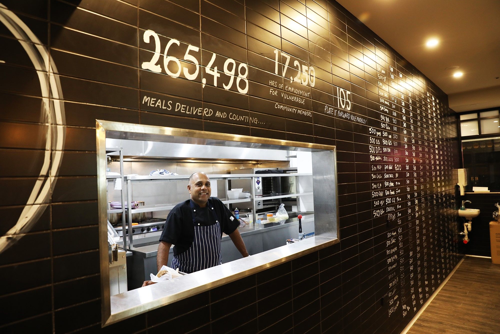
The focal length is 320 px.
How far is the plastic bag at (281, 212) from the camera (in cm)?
498.0
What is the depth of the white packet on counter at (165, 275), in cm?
163.7
